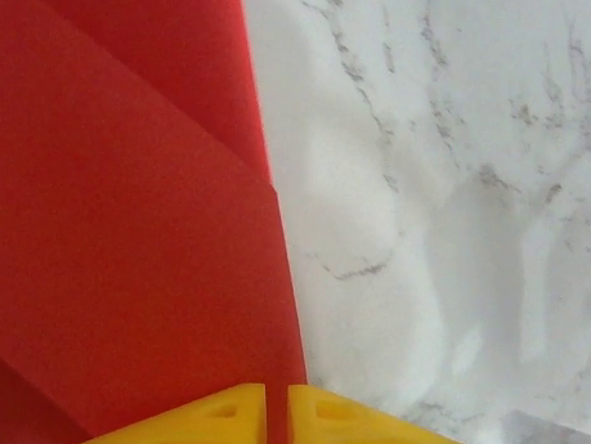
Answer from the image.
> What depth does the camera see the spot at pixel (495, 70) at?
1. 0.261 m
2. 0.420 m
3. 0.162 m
3. 0.162 m
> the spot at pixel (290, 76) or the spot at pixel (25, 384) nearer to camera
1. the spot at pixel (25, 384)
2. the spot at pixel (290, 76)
1. the spot at pixel (25, 384)
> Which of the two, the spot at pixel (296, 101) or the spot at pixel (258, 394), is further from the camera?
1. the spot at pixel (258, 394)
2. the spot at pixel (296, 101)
2. the spot at pixel (296, 101)
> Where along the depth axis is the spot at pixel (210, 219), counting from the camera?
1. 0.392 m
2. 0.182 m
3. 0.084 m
3. 0.084 m
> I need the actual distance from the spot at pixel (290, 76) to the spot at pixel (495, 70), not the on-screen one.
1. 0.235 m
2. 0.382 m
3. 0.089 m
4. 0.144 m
3. 0.089 m
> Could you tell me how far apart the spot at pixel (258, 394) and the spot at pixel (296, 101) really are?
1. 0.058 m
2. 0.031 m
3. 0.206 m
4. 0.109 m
1. 0.058 m
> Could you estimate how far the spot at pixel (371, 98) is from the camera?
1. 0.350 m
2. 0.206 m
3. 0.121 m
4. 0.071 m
3. 0.121 m
